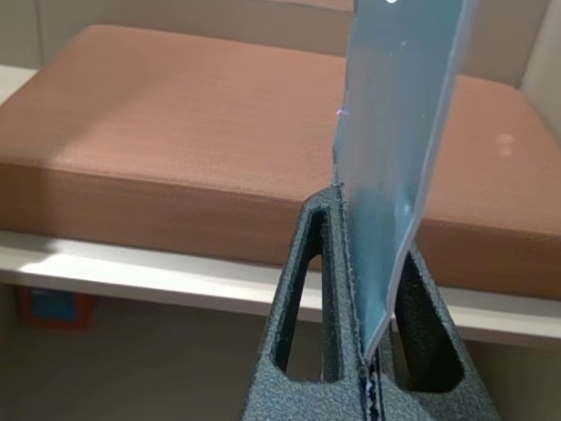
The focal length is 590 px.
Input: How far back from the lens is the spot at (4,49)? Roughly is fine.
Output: The distance from the camera to the spot at (4,49) is 98 cm.
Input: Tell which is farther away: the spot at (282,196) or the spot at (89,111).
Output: Checking the spot at (282,196) against the spot at (89,111), the farther from the camera turns out to be the spot at (89,111).
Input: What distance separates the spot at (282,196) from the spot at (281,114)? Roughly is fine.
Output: The distance of the spot at (282,196) from the spot at (281,114) is about 18 cm.
